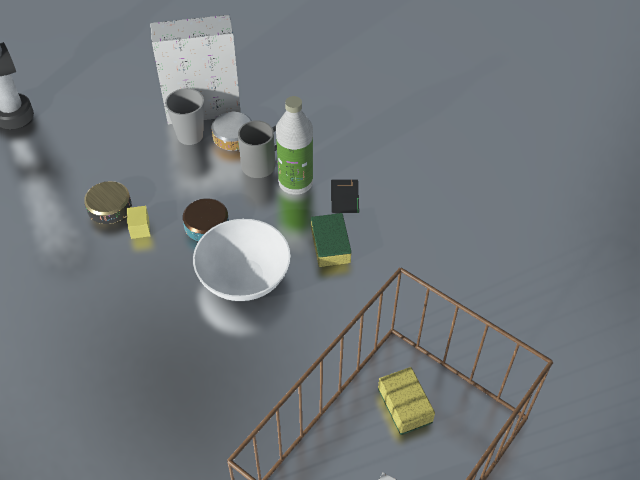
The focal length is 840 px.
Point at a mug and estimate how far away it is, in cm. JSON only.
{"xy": [257, 155], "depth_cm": 162.6}
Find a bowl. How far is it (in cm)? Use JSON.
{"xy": [241, 259], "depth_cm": 155.2}
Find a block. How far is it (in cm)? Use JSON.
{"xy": [138, 222], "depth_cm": 156.3}
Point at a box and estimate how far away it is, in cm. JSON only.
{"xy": [198, 61], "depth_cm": 165.0}
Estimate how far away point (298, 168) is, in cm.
159.3
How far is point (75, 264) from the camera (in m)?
1.55
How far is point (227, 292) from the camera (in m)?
1.50
